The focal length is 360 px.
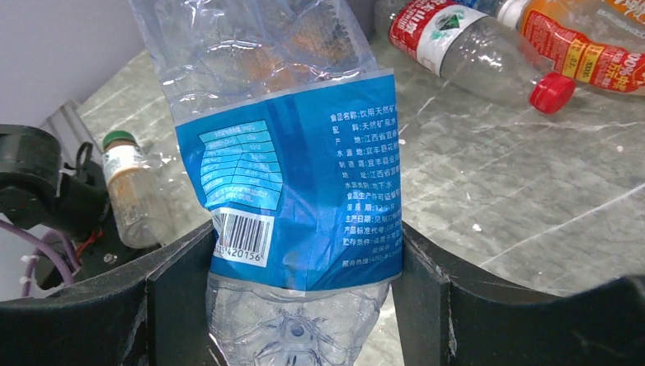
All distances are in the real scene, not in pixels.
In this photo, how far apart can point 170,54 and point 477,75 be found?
287 mm

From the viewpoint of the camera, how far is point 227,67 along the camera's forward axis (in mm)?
115

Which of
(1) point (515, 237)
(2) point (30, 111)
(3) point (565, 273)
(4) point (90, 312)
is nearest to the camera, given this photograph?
(4) point (90, 312)

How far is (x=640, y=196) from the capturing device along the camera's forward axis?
0.878ft

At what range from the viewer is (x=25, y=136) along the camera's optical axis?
352 millimetres

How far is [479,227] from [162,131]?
423 mm

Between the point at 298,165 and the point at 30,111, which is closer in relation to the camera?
the point at 298,165

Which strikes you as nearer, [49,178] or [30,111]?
[49,178]

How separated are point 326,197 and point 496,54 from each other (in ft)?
0.905

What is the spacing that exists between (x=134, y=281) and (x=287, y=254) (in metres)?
0.042

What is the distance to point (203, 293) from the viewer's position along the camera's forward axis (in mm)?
115

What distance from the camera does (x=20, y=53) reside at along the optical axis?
0.545m

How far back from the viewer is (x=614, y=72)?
278 mm

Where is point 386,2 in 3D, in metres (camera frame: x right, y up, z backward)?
(0.072, 0.203, -0.402)

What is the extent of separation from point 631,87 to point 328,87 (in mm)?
302

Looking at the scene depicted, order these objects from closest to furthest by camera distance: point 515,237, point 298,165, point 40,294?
1. point 298,165
2. point 515,237
3. point 40,294

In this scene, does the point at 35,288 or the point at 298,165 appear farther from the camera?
the point at 35,288

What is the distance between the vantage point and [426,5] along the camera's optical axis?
0.363 metres

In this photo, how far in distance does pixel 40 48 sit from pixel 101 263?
1.278 ft

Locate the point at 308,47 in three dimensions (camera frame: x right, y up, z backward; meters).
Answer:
(-0.005, 0.042, -0.111)

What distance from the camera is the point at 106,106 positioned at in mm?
582

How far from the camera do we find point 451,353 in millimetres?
73

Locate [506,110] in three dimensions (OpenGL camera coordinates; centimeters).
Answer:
(17.5, 6.9, -33.9)
